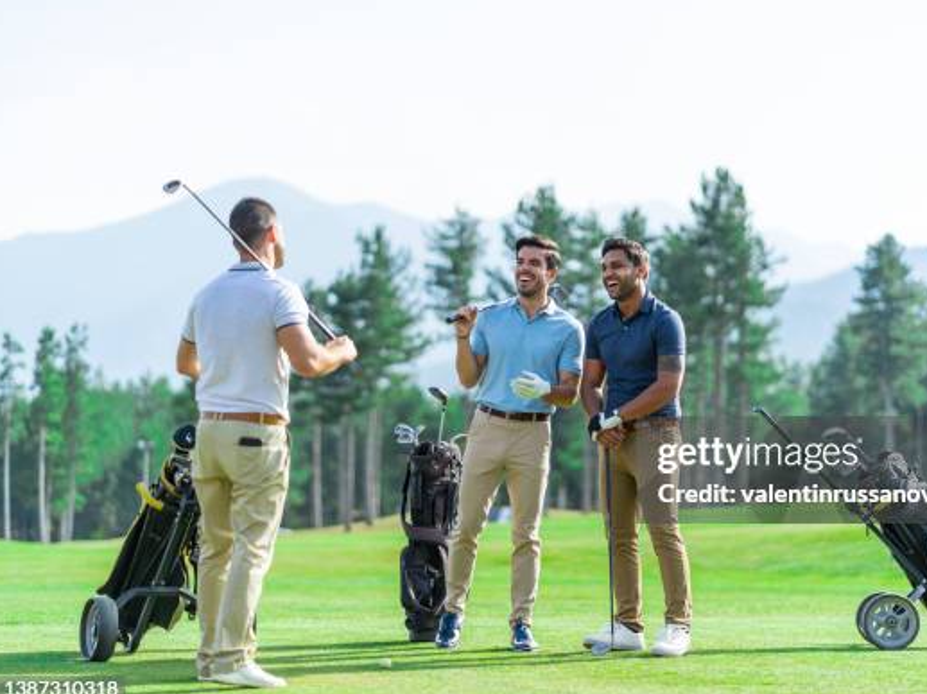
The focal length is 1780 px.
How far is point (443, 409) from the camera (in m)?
11.39
